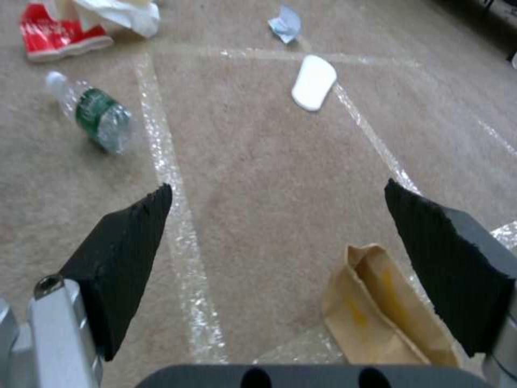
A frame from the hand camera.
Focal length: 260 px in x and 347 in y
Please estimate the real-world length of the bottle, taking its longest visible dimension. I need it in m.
0.171
